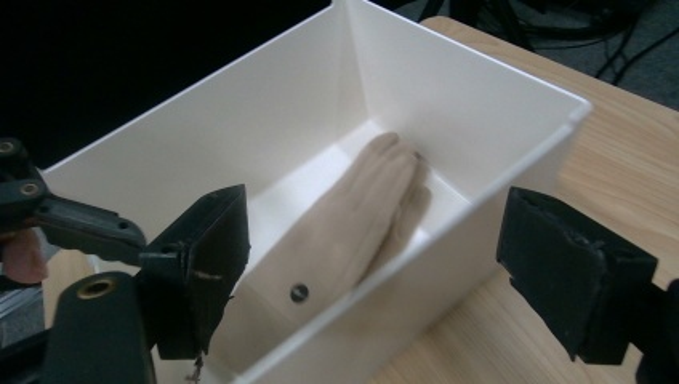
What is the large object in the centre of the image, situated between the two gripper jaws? It is an open white rectangular box.
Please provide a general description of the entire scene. An open white box stands on a light wood-grain table, with beige gloves bearing a dark round fastener lying inside it. The black jaws of a gripper are visible on the left and right sides of the view. The background is dark, with some cables visible at the upper right.
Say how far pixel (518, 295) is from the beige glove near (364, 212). about 13.2 cm
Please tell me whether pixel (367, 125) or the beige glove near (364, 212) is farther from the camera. pixel (367, 125)
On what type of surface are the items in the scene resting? A light wood-grain tabletop.
